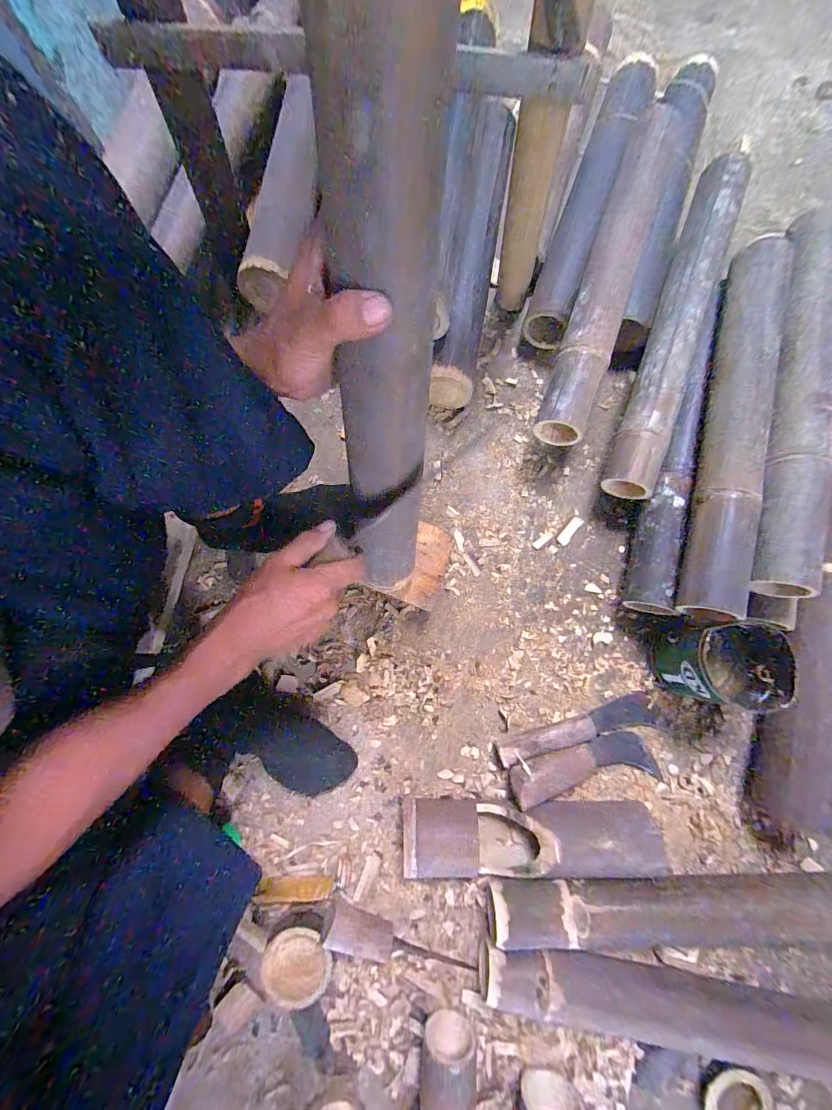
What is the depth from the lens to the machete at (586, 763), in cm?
51.3
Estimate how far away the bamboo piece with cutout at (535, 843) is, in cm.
48.0
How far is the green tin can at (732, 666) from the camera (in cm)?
49.3
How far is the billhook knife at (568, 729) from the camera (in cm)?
51.2
